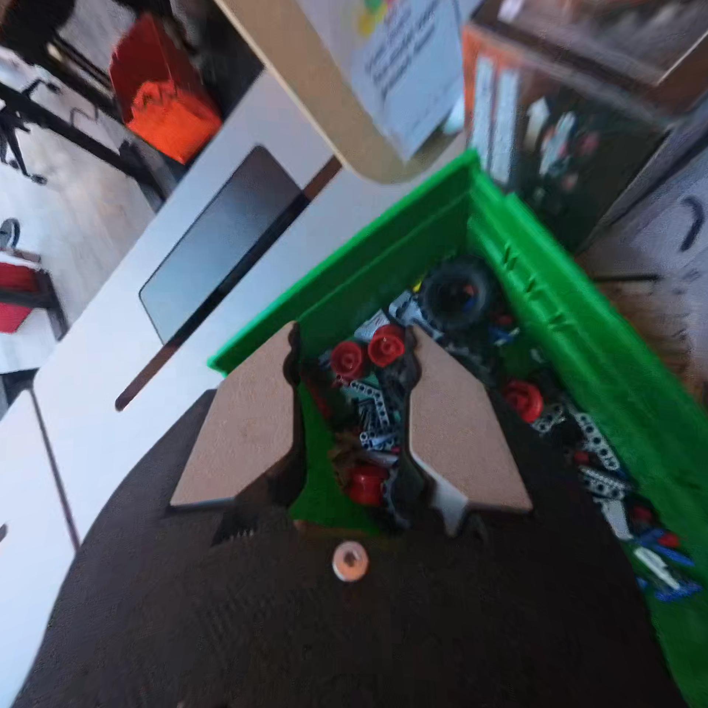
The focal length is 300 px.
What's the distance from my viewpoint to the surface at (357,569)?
5.2 centimeters
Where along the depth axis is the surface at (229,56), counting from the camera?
136.6 centimeters
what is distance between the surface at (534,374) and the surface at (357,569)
21.3 centimeters
